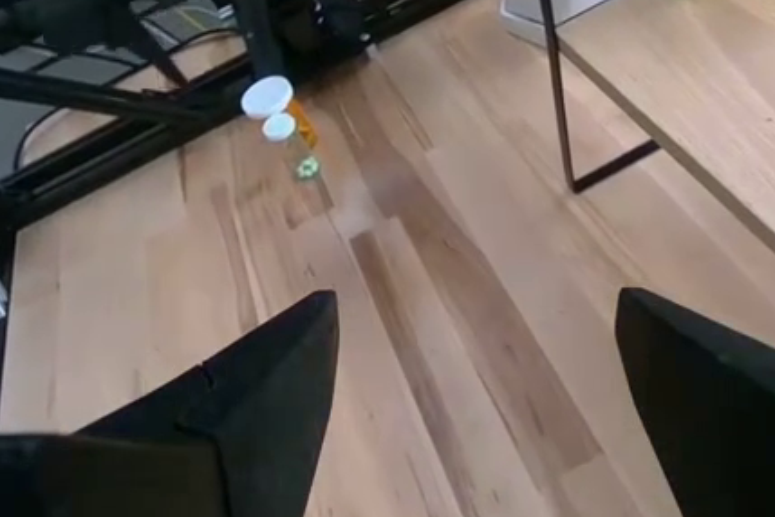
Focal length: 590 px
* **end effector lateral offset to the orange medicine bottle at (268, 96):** Left by 15cm.
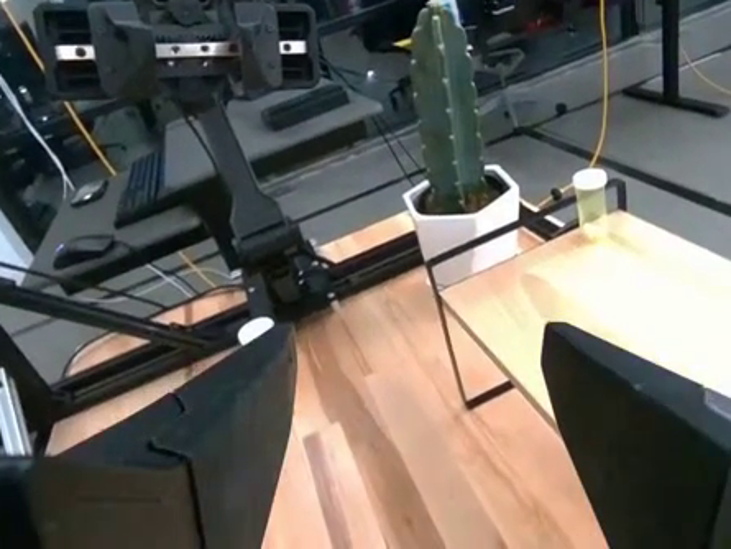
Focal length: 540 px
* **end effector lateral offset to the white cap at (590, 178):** Right by 17cm.
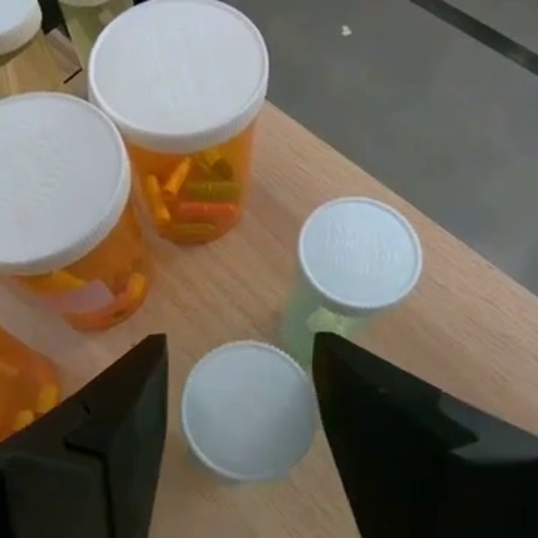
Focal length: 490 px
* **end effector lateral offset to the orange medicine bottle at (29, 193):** Left by 5cm.
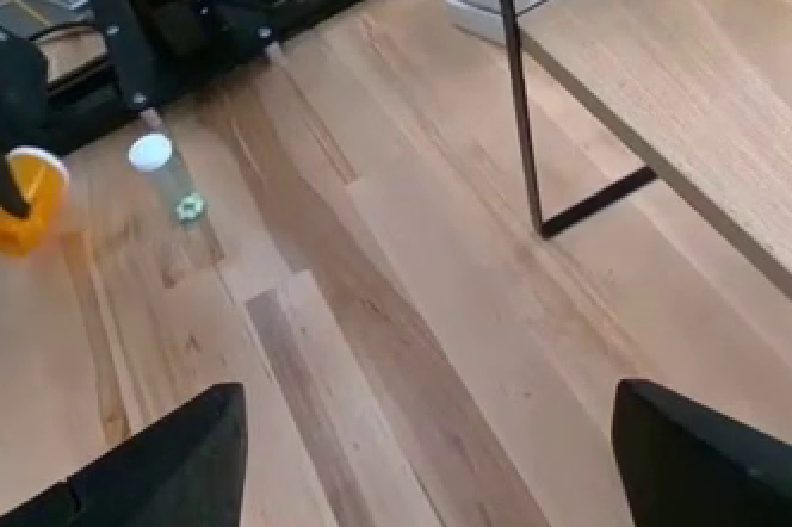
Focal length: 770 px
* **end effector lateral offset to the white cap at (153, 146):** Left by 14cm.
